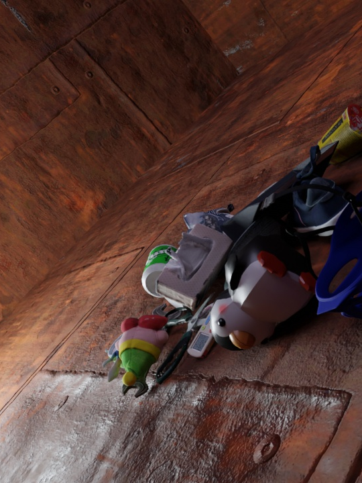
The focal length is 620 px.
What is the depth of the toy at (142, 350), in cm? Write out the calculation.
Edges: (151, 314), (127, 387)
Real size: about 14.3 cm
Size in pixels = sqrt((151 - 127)^2 + (387 - 314)^2) = 77 px
Depth = focal length * real size / size in pixels = 620 * 14.3 / 77 = 115.1 cm
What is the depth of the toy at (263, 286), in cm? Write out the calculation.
Edges: (213, 337), (302, 254)
Real size: about 18.9 cm
Size in pixels = sqrt((302 - 213)^2 + (337 - 254)^2) = 122 px
Depth = focal length * real size / size in pixels = 620 * 18.9 / 122 = 96.0 cm
